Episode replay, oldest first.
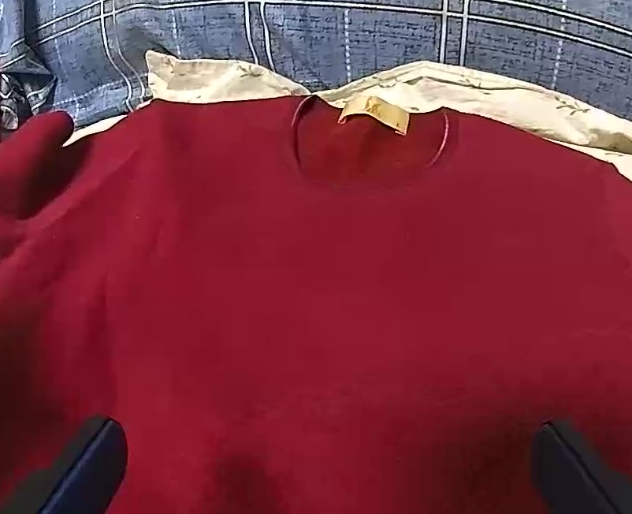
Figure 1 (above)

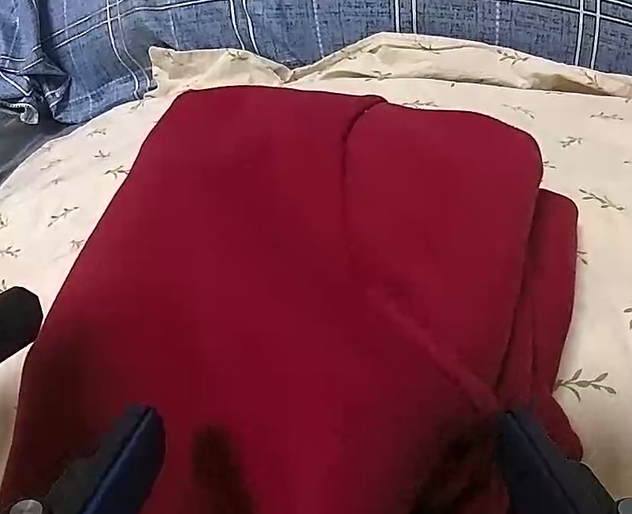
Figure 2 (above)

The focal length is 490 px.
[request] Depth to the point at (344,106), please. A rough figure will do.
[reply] The depth is 21 cm.
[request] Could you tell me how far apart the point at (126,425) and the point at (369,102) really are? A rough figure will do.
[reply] They're about 17 cm apart.
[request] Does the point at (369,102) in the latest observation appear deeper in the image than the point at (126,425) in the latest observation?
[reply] yes
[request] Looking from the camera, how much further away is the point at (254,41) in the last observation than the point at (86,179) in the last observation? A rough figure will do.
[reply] 8 cm.
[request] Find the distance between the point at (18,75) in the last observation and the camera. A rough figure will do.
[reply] Close to 45 cm.
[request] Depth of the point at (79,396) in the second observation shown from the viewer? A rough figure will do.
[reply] Around 15 cm.
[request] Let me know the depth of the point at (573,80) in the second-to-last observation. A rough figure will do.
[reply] Its depth is about 30 cm.
